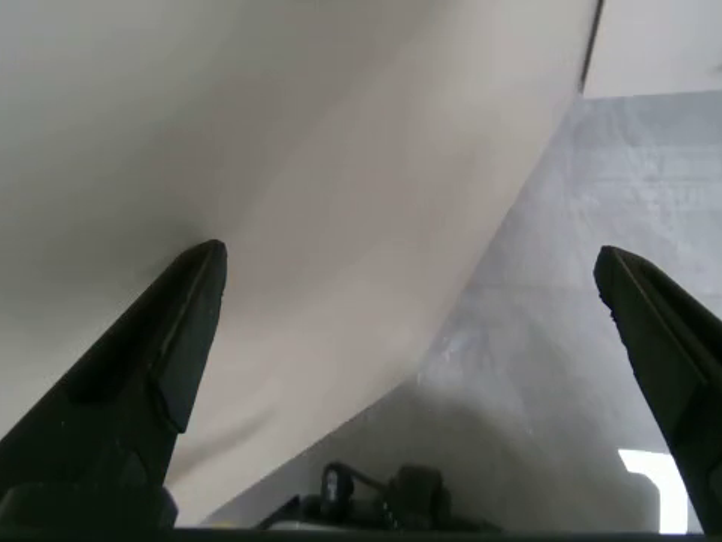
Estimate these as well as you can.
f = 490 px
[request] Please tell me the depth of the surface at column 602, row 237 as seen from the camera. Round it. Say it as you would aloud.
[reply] Twenty-six inches.
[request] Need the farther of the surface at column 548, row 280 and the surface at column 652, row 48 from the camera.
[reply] The surface at column 548, row 280.
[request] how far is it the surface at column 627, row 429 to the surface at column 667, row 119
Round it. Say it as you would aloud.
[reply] Sixteen inches.
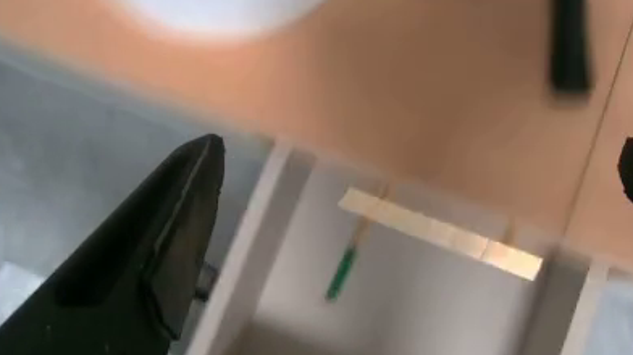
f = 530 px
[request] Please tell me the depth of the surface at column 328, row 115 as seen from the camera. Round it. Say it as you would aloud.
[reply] Eleven inches.
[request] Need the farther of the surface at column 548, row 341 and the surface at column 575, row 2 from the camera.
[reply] The surface at column 548, row 341.
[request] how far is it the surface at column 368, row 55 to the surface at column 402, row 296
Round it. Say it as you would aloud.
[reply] Seventeen inches.
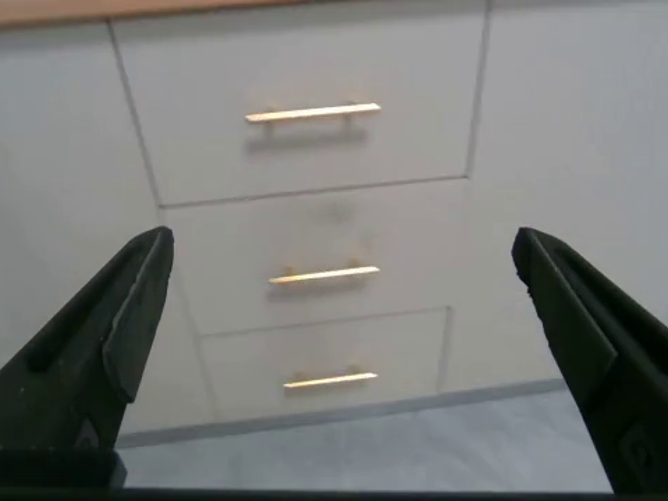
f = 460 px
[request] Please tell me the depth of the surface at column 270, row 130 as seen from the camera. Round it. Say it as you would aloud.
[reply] Twenty-two inches.
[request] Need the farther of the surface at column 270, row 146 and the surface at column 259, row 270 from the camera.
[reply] The surface at column 259, row 270.
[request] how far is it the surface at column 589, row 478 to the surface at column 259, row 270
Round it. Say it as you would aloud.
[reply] Twenty-eight inches.
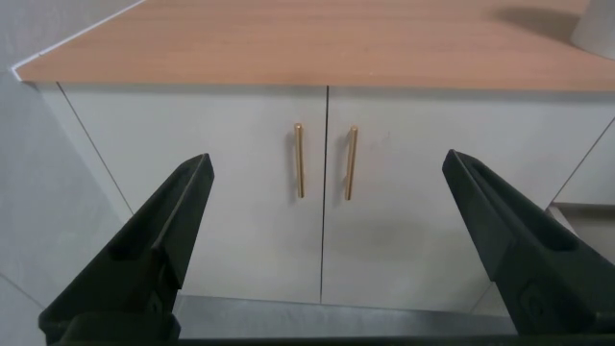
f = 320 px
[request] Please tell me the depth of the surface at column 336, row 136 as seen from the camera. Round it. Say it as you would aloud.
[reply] Eighteen inches.
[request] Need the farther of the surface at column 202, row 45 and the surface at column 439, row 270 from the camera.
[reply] The surface at column 439, row 270.
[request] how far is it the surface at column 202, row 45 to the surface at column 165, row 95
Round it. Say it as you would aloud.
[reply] Four inches.
